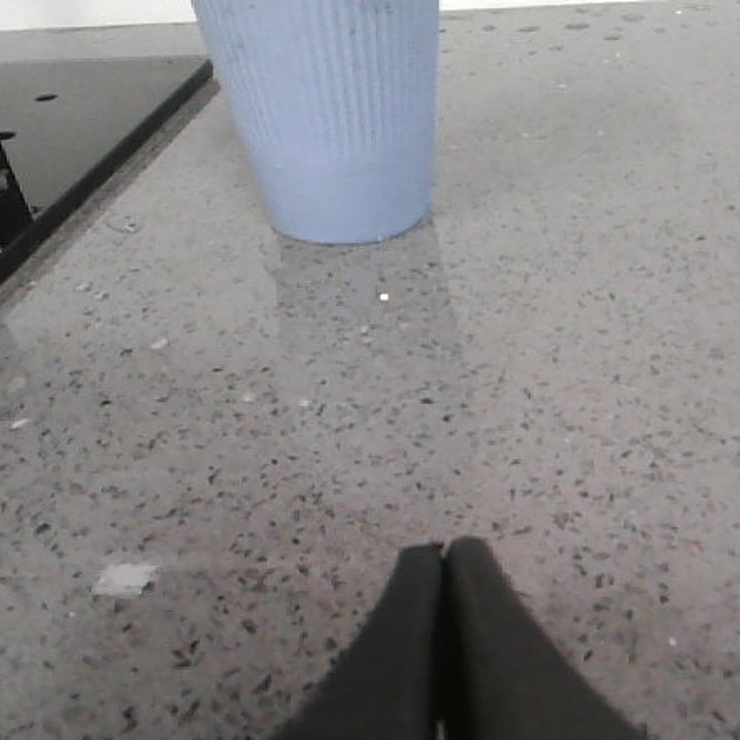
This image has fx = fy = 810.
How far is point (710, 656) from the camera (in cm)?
14.1
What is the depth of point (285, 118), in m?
0.239
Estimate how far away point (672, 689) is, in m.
0.136
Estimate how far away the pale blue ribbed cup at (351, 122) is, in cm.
25.4
